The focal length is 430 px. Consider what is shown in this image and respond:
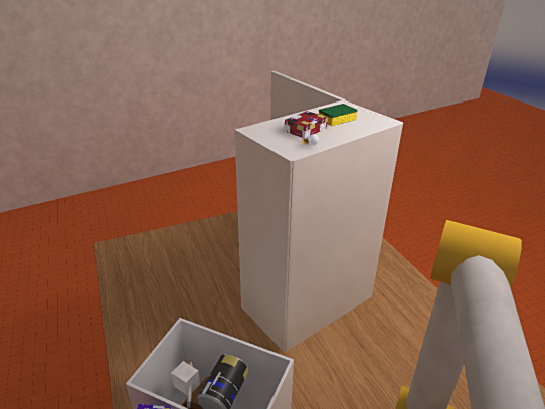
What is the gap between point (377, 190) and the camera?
116.7 centimetres

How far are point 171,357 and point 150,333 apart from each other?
0.272 meters

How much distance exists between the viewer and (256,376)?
3.400 feet

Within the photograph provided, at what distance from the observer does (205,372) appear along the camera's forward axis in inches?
44.15

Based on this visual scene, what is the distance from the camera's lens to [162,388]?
1043 millimetres

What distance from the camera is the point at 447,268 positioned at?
2.218ft

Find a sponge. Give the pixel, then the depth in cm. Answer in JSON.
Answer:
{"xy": [339, 114], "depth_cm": 107.4}

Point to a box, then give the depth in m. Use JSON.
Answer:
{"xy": [306, 124], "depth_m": 1.007}

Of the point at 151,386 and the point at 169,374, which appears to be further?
the point at 169,374

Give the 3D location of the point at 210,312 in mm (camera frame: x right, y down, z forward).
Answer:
(-197, 342, 1367)

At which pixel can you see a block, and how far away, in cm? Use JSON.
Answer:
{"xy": [185, 377], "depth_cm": 96.4}

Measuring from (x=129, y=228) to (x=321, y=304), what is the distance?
186.8cm

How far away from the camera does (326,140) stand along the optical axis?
1.006 m

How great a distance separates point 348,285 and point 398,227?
1.633 m

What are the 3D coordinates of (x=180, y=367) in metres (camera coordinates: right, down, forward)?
(-0.211, 0.373, 0.987)

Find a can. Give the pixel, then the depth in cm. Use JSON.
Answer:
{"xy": [223, 385], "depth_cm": 91.3}

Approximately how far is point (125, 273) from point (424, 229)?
1.988 meters

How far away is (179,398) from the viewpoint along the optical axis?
1112 mm

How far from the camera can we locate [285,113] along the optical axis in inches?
59.48
